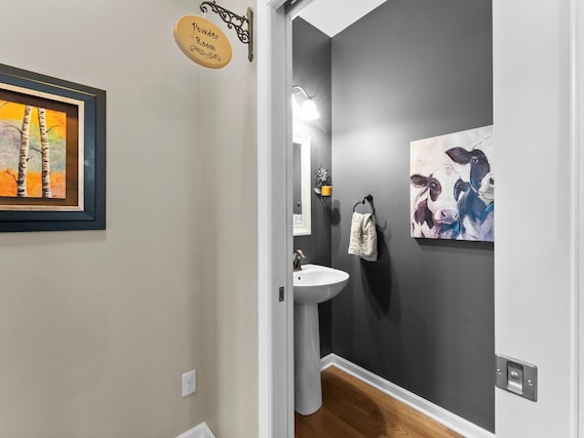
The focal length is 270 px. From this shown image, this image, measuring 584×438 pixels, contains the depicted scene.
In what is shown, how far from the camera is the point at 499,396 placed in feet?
1.71

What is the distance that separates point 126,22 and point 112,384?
5.52 feet

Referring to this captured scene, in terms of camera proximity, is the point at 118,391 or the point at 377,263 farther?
the point at 377,263

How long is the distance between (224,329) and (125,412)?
0.57m

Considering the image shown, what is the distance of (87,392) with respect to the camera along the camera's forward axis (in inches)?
47.5

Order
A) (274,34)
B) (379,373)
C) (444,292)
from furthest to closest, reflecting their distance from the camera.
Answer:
(379,373)
(444,292)
(274,34)

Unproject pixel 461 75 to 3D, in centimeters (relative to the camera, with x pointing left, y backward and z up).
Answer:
(-100, -161, 85)

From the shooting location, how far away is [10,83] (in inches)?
40.7

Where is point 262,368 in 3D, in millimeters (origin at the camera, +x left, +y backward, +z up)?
(122, -1134, -618)

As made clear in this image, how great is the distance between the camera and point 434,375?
1759 mm

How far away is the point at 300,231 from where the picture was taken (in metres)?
2.18

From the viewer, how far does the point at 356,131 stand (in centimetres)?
219

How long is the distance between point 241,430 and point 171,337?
56cm

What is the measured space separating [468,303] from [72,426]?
2045 millimetres

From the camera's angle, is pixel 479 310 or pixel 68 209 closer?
pixel 68 209

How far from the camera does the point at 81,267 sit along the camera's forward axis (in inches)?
46.9

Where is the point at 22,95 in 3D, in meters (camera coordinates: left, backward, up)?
(1.03, -1.06, 0.47)

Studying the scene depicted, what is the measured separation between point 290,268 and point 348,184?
1.27 m

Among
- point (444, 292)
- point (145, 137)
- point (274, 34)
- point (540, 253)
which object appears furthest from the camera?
point (444, 292)

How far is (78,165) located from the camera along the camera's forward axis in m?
1.18

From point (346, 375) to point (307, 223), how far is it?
4.22ft

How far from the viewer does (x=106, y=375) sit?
125 cm

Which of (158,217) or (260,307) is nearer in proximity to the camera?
(260,307)
